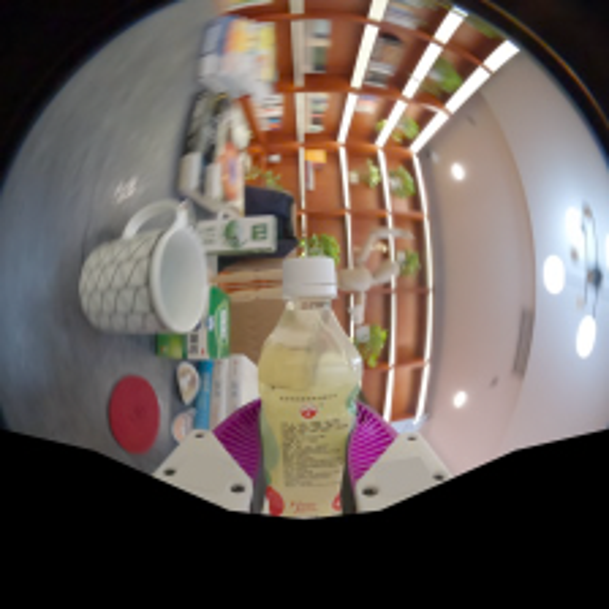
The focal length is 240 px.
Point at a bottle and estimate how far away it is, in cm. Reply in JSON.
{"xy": [308, 371], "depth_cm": 9.4}
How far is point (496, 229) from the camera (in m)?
1.42
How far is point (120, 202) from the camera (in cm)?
16.5
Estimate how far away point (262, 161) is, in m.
2.16
